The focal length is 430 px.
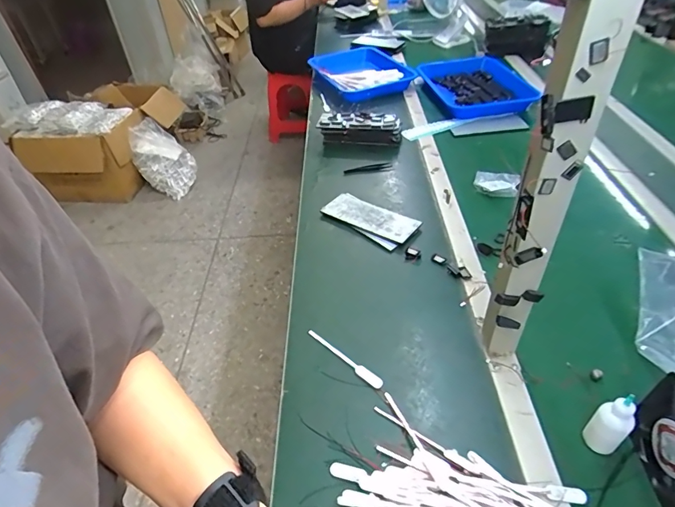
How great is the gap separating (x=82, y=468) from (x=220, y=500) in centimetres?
9.0

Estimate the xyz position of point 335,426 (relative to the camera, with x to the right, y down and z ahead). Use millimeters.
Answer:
(-4, 227, 562)

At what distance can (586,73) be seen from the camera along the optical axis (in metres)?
0.379

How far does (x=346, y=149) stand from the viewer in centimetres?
107.7

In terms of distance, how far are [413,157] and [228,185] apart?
1439 mm

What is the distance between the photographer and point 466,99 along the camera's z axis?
47.72 inches

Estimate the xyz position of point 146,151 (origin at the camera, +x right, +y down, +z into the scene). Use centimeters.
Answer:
(-94.6, -50.2, 206.9)

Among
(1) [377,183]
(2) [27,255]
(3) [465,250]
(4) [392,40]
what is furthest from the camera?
(4) [392,40]

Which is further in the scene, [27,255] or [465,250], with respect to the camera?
[465,250]

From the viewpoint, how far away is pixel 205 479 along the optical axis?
292 mm

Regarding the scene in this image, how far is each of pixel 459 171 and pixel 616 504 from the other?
0.700m

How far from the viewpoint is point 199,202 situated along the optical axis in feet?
6.968

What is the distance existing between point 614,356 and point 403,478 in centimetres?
35.8

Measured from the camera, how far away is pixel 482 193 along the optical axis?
0.932 metres

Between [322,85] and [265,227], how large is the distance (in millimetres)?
803

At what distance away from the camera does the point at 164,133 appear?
215.5 cm

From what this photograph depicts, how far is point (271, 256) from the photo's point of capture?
187.3cm

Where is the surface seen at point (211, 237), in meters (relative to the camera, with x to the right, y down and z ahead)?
(-0.585, -0.074, 1.953)

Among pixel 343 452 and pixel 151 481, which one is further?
pixel 343 452

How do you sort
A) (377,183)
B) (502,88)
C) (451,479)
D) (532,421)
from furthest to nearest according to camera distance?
(502,88), (377,183), (532,421), (451,479)

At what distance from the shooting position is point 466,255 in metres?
0.784

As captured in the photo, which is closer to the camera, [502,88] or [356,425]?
[356,425]

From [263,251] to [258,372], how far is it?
636 mm
